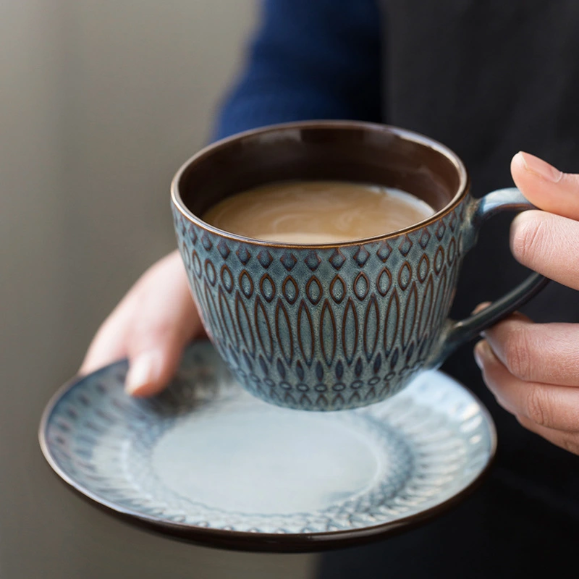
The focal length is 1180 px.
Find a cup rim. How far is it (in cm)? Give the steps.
Pixel: (323, 124)
Endpoints: (171, 189), (466, 172)
Apparent size = sqrt((466 - 171)**2 + (189 - 172)**2) = 295 px
Real size ~ 9.4 cm
Distance = focal length * real size / apparent size = 1180 * 9.4 / 295 = 37.6 cm
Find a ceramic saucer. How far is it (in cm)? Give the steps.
Pixel: (264, 458)
Endpoints: (43, 447), (485, 469)
Apparent size = sqrt((485 - 43)**2 + (469 - 447)**2) = 443 px
Real size ~ 15.4 cm
Distance = focal length * real size / apparent size = 1180 * 15.4 / 443 = 41.0 cm
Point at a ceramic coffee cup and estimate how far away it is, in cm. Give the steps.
Pixel: (345, 283)
Endpoints: (183, 260), (545, 280)
Apparent size = sqrt((545 - 183)**2 + (280 - 260)**2) = 363 px
Real size ~ 11.2 cm
Distance = focal length * real size / apparent size = 1180 * 11.2 / 363 = 36.4 cm
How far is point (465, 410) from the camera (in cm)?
43.0
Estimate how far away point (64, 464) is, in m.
0.397
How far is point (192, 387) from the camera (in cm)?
45.4
